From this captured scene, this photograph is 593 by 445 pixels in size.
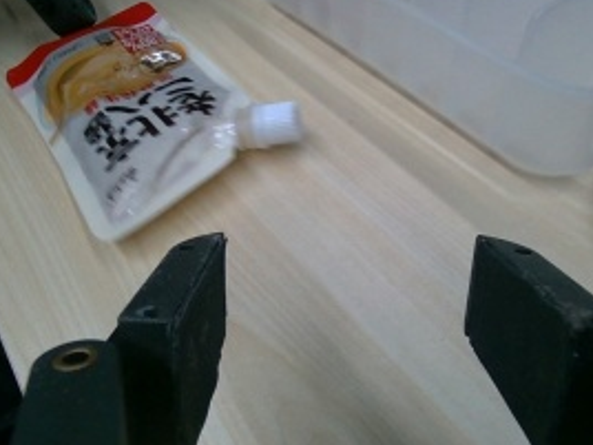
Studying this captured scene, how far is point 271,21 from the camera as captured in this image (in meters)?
0.279

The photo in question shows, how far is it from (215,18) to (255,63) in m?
0.055

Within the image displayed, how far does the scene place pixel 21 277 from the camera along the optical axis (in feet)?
0.648

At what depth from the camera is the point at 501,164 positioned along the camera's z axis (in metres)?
0.195

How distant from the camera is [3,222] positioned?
8.56 inches

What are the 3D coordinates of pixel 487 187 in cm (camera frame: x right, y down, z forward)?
(7.6, -1.4, 19.0)

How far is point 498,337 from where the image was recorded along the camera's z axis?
88mm

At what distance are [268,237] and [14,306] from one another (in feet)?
0.343

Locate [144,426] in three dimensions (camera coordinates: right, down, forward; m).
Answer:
(-0.023, 0.030, 0.071)

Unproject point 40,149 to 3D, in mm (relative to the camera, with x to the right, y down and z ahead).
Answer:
(-129, -37, 244)

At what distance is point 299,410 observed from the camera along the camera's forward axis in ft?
0.494

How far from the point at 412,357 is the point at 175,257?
0.097 m

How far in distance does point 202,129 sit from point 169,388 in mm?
162

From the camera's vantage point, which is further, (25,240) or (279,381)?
(25,240)

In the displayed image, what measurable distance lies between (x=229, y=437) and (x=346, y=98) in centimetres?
15.8

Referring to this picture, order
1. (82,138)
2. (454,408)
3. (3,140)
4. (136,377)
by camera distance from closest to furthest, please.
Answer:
(136,377) → (454,408) → (82,138) → (3,140)

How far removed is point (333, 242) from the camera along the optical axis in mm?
185

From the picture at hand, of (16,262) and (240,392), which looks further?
(16,262)

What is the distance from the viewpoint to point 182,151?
0.690 ft

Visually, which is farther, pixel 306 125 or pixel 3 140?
pixel 3 140

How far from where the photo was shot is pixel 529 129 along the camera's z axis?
0.167m

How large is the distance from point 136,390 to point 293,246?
0.394 feet

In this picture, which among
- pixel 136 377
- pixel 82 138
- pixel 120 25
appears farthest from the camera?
pixel 120 25
